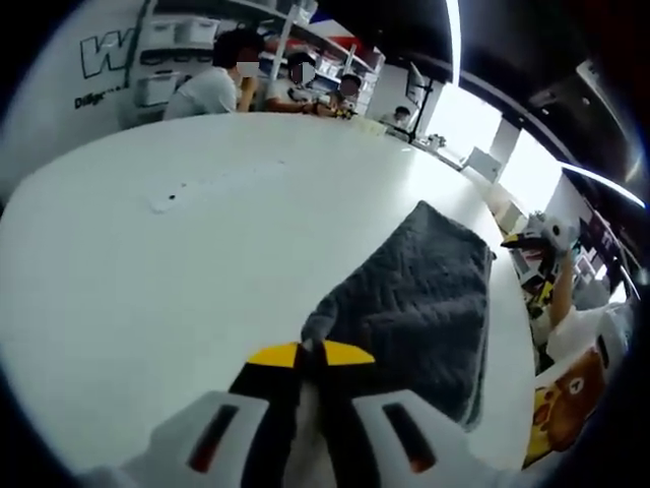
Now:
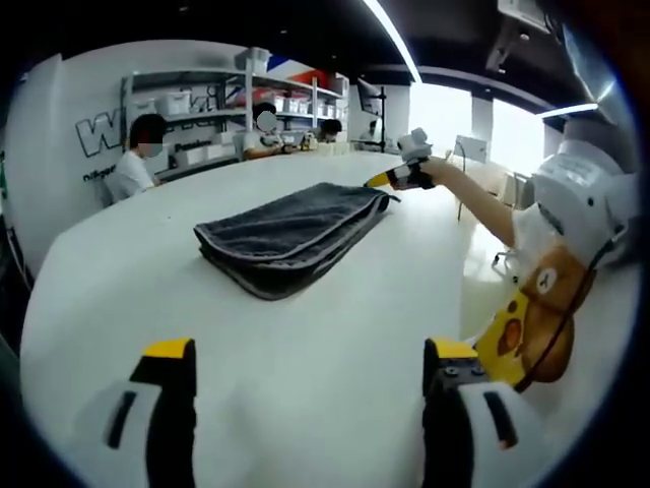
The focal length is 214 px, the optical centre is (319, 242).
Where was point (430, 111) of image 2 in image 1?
[456, 114]
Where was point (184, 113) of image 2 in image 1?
[207, 43]
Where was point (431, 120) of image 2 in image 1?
[454, 124]
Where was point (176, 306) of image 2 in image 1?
out of view
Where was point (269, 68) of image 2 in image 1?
[312, 21]
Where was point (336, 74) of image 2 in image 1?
[374, 48]
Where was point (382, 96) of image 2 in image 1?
[428, 88]
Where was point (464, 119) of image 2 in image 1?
[487, 135]
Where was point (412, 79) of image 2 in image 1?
[450, 80]
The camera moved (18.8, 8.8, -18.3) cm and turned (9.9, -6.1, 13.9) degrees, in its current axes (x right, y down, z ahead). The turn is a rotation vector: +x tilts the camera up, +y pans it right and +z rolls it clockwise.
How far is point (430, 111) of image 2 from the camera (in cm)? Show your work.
In image 1: (456, 114)
Lens distortion: too large to triangulate
Estimated depth ≈ 427.8 cm
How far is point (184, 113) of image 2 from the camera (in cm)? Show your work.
In image 1: (207, 43)
Lens distortion: too large to triangulate
Estimated depth ≈ 150.7 cm
